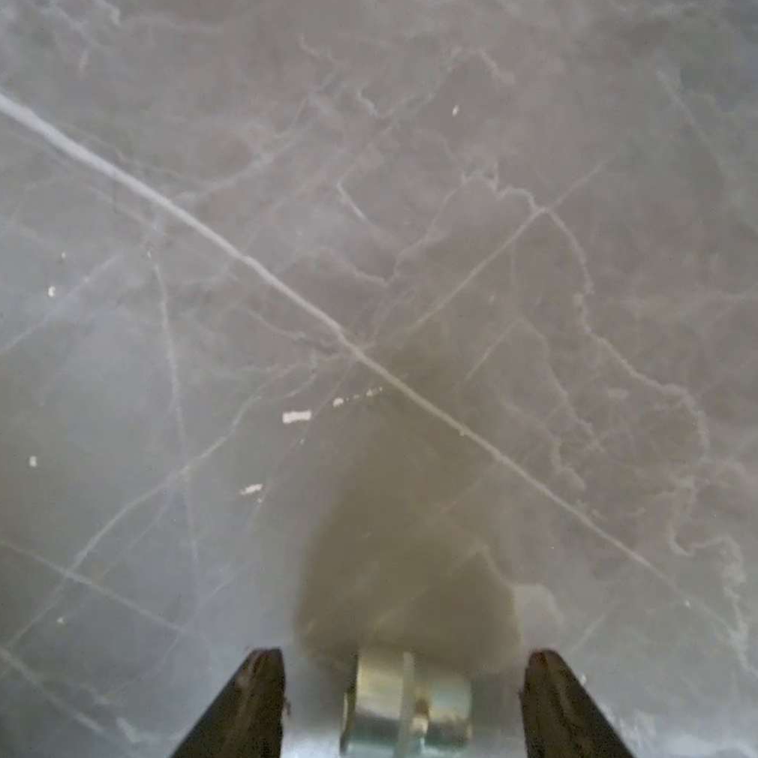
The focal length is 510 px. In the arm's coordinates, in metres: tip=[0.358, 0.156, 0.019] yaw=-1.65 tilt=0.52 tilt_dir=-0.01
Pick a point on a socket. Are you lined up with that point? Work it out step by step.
Socket: pixel (404, 708)
Spot straight below the gripper: (392, 648)
Gap right in the picture ≈ 0.002 m
Gap up in the picture ≈ -0.011 m
Picture right, in the arm's axes = (cos(yaw), sin(yaw)) = (cos(-1.65), sin(-1.65)) = (-0.079, -0.997)
Picture up, in the arm's axes = (-sin(yaw), cos(yaw)) = (0.997, -0.079)
Move = gap right · picture right + gap up · picture up = 0.002 · (-0.079, -0.997) + (-0.011) · (0.997, -0.079) = (-0.011, -0.001) m
Goal = tip + move = (0.358, 0.156) + (-0.011, -0.001) = (0.347, 0.155) m
Length of the move = √((-0.011)² + (-0.001)²) = 0.011 m
Lined up (within 0.02 m)? 0.011 < 0.02, so yes
